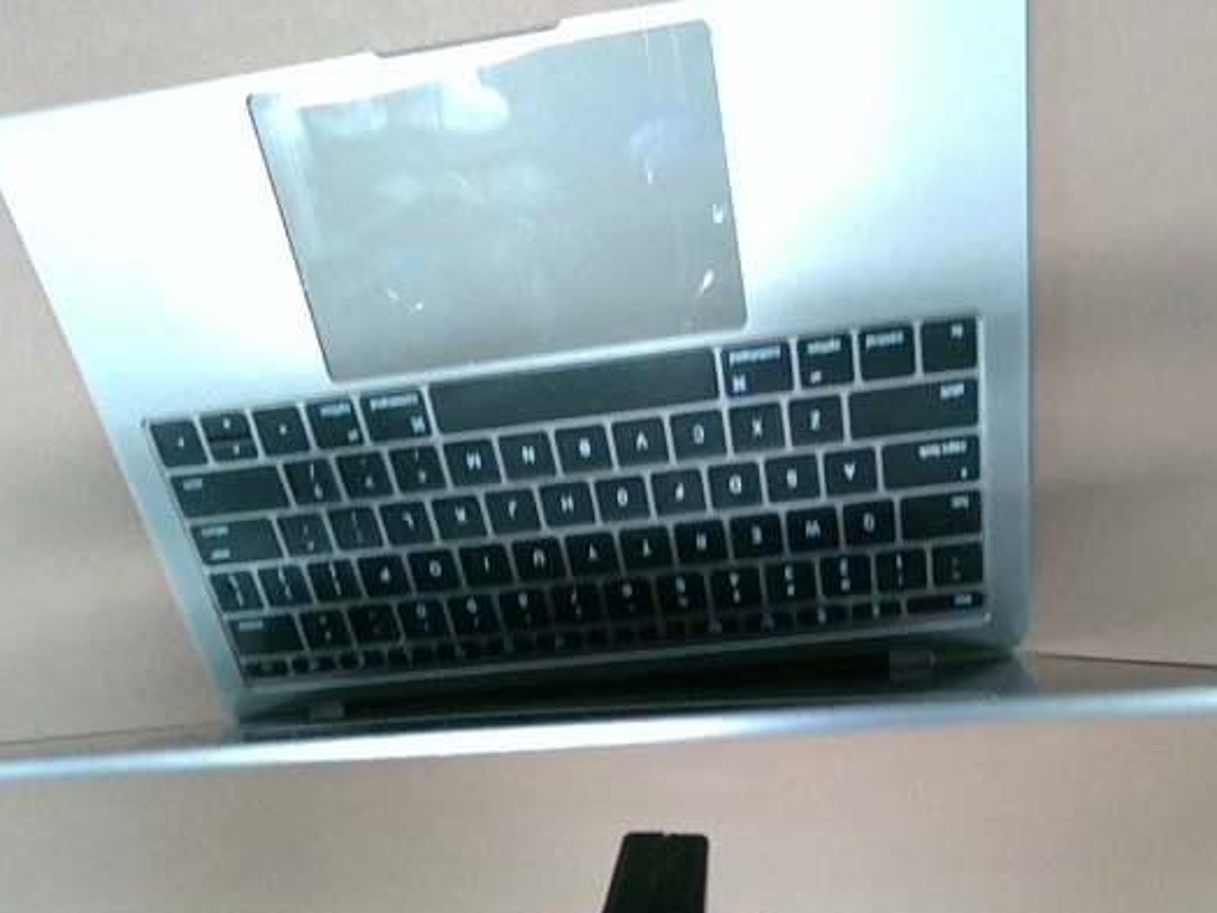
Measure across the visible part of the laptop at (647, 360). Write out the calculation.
Actual size: about 30.3 cm
Endpoints: (89, 388), (1027, 341)
Size in pixels = sqrt((1027 - 89)^2 + (388 - 341)^2) = 939 px
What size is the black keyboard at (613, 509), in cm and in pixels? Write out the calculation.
Actual size: about 27.1 cm
Endpoints: (200, 560), (979, 464)
Size in pixels = sqrt((979 - 200)^2 + (560 - 464)^2) = 785 px
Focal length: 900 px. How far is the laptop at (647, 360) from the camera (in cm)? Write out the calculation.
Depth = focal length * actual size / size in pixels = 900 * 30.3 / 939 = 29.0 cm
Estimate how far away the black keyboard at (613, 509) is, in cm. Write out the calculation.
Depth = focal length * actual size / size in pixels = 900 * 27.1 / 785 = 31.1 cm
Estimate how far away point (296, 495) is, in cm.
30.4
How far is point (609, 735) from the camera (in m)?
0.32
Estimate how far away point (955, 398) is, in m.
0.28
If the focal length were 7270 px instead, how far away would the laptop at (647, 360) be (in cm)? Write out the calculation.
Depth = focal length * actual size / size in pixels = 7270 * 30.3 / 939 = 234.6 cm
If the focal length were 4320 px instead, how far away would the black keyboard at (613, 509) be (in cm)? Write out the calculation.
Depth = focal length * actual size / size in pixels = 4320 * 27.1 / 785 = 149.1 cm
